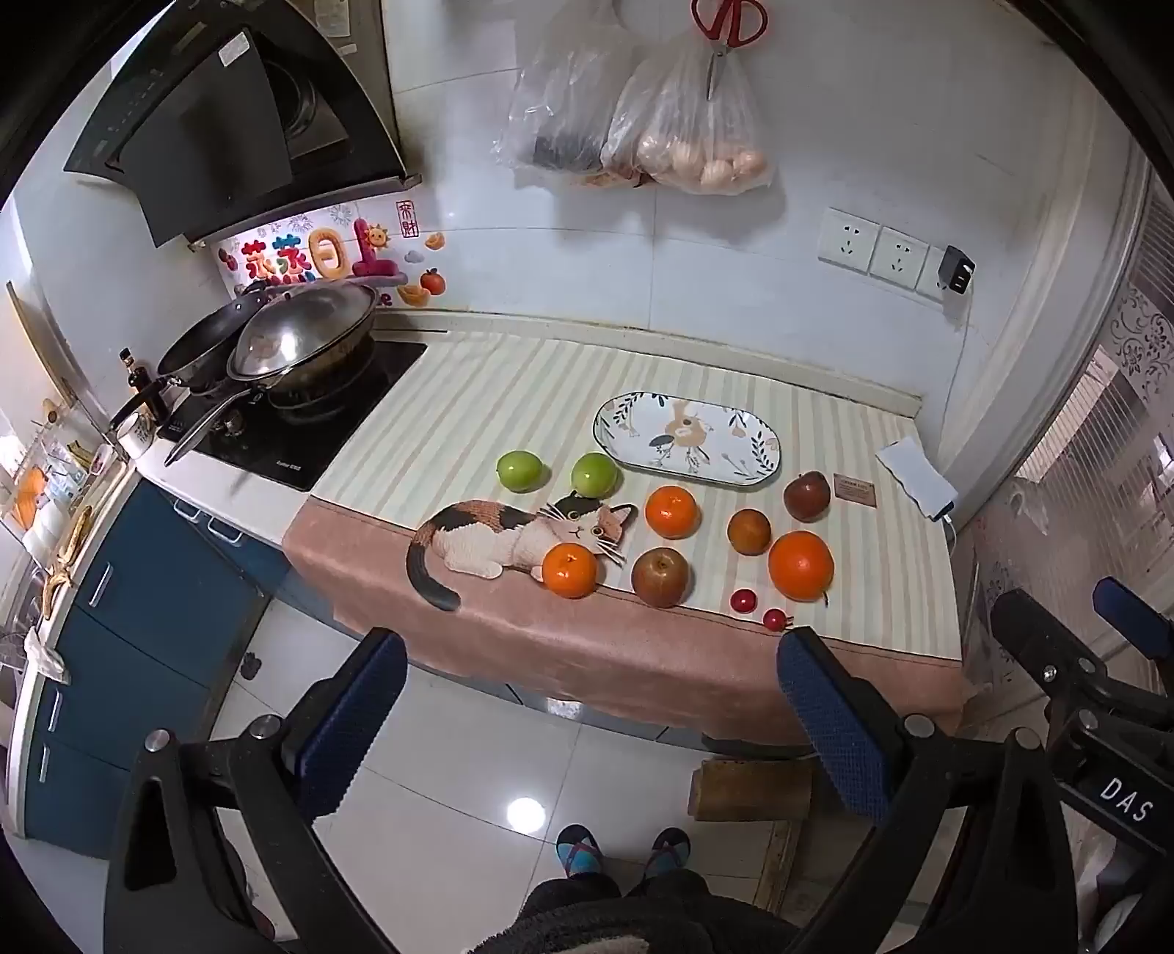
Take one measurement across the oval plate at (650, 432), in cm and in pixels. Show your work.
Real span ~ 28.1 cm
Edge pixels: (594, 420), (779, 456)
Span in the image = sqrt((779 - 594)**2 + (456 - 420)**2) = 188 px
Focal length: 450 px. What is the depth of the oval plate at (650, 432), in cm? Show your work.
Distance = focal length * real span / span in the image = 450 * 28.1 / 188 = 67.3 cm
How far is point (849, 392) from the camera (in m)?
0.733
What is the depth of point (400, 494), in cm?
61.8
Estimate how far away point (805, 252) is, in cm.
57.5
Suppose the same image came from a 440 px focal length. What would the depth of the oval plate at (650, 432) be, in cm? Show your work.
Distance = focal length * real span / span in the image = 440 * 28.1 / 188 = 65.8 cm
